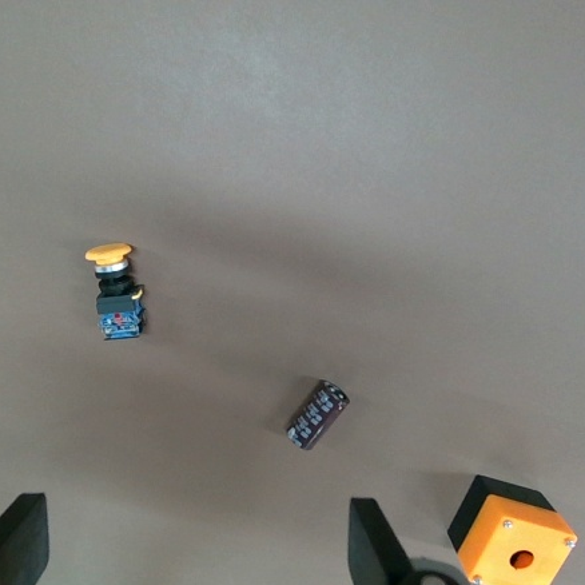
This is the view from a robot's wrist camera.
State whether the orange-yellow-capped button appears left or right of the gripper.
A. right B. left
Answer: B. left
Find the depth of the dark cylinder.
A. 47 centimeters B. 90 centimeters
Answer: A. 47 centimeters
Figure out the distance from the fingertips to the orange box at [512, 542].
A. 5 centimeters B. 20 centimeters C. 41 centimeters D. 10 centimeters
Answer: C. 41 centimeters
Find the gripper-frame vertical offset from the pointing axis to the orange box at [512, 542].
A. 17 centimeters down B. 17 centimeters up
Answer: A. 17 centimeters down
